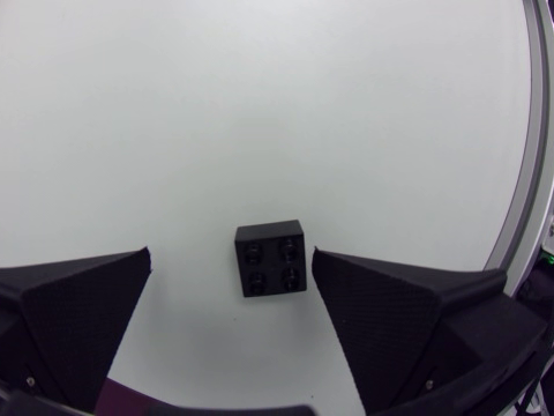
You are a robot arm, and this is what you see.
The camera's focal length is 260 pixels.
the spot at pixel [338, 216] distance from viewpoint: 136 mm
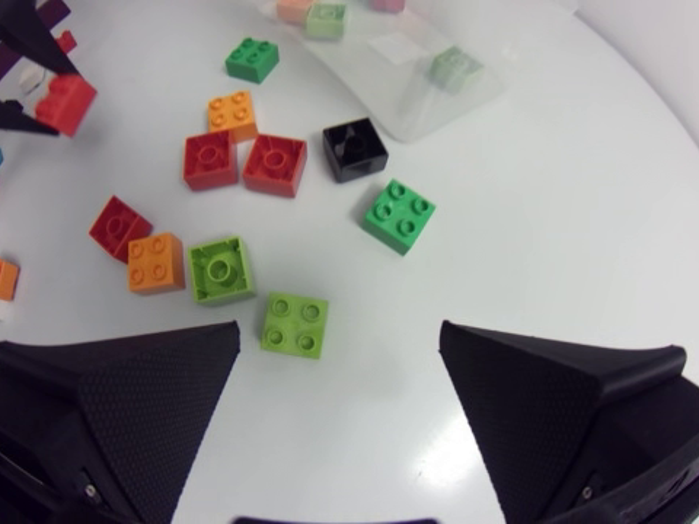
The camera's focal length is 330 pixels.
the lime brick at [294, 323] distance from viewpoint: 167 mm
